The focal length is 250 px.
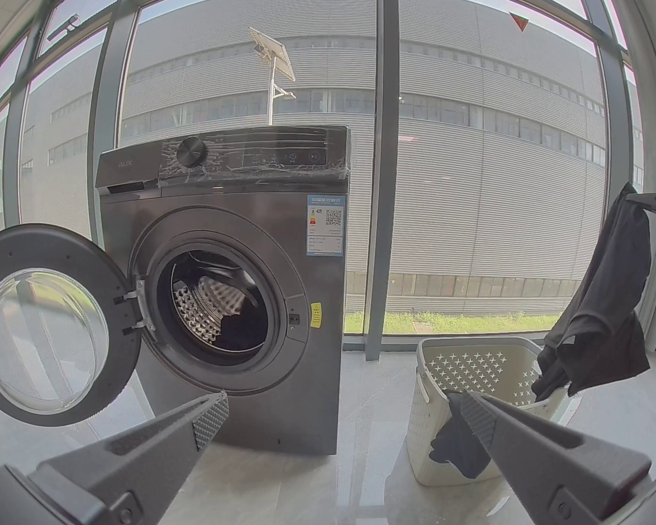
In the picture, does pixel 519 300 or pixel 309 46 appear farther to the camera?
pixel 519 300

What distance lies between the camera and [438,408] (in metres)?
0.429

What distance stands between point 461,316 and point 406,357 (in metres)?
0.366

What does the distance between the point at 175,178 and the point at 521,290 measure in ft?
5.108

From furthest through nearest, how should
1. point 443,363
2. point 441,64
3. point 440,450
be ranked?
1. point 441,64
2. point 443,363
3. point 440,450

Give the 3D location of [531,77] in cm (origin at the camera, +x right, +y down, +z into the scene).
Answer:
(101.9, -96.1, 83.0)

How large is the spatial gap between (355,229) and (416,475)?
3.049 feet

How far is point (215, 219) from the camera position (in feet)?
1.493

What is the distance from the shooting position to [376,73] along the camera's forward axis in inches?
35.51

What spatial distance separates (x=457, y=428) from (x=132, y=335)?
727 mm

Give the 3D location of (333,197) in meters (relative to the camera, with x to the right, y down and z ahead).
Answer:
(0.010, -0.115, 0.428)

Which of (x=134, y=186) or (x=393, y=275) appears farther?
(x=393, y=275)

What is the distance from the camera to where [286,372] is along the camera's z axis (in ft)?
1.724

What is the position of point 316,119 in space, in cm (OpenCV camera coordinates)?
(-5.5, -62.0, 98.0)

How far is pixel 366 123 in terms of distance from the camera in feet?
3.187

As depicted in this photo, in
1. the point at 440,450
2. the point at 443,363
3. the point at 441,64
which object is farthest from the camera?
the point at 441,64

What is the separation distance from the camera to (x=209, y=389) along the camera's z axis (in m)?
0.556

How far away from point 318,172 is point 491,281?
1144 mm

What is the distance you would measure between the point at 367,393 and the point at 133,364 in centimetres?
79.4

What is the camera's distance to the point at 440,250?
109.0 centimetres

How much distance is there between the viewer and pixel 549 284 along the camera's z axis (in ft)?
3.613

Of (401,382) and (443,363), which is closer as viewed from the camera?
(443,363)

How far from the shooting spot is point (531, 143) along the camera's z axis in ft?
3.042
